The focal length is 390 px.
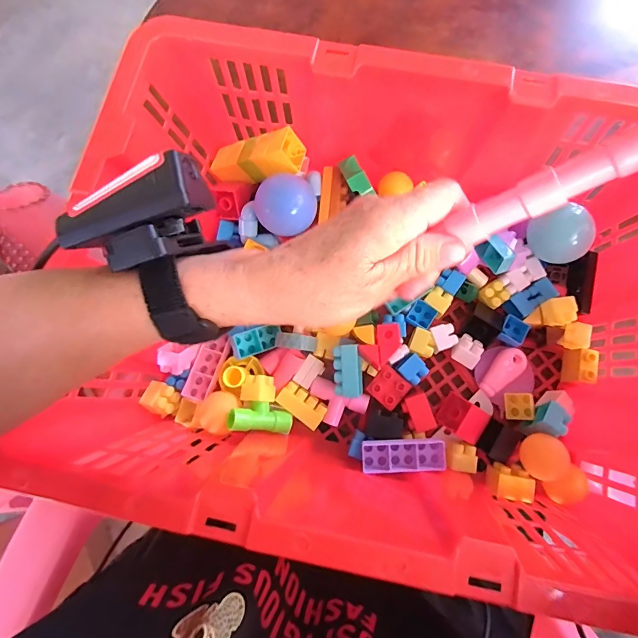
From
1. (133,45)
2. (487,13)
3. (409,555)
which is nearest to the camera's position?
(409,555)

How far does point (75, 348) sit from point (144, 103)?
0.216m

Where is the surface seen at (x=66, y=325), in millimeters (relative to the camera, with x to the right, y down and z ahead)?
(-123, 2, 204)

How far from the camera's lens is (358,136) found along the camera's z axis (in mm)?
364

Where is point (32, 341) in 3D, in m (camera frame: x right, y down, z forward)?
(-0.137, 0.010, 0.204)

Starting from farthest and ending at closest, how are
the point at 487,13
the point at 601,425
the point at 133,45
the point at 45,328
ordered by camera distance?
the point at 487,13 > the point at 601,425 > the point at 133,45 > the point at 45,328

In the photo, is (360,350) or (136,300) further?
(360,350)

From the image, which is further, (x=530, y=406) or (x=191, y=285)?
(x=530, y=406)

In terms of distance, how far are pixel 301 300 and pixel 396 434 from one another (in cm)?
21.6

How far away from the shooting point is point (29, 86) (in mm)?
1152

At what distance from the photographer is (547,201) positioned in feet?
0.575

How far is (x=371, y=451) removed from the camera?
14.03 inches

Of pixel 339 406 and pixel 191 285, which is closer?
pixel 191 285

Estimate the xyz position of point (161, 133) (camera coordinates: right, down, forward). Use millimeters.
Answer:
(-132, -159, 336)

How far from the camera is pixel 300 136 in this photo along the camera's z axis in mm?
378

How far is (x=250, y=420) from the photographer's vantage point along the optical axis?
354 mm

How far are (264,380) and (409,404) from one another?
0.134 meters

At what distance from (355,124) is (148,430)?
32.7cm

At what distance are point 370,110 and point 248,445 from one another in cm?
31.0

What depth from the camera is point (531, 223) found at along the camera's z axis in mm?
364

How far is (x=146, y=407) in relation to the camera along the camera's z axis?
385 mm

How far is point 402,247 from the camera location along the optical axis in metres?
0.192

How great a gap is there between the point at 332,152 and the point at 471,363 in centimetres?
25.2
